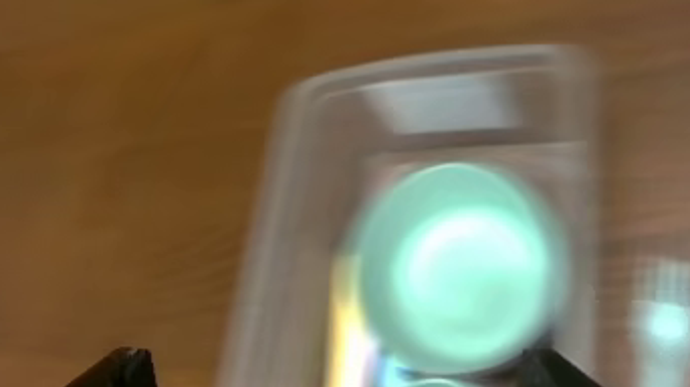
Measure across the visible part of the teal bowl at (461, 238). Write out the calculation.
Physical size ≈ 12.3 cm
Edges: (357, 274), (567, 262)
Size in the image = √((567 - 357)² + (274 - 262)²) = 210 px
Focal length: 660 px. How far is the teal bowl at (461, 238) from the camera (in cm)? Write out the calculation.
Depth = focal length × physical size / size in the image = 660 × 12.3 / 210 = 38.7 cm
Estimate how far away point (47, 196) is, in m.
0.699
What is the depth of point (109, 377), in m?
0.081
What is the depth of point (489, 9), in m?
0.503
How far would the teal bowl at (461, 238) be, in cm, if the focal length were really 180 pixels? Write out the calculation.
Depth = focal length × physical size / size in the image = 180 × 12.3 / 210 = 10.5 cm
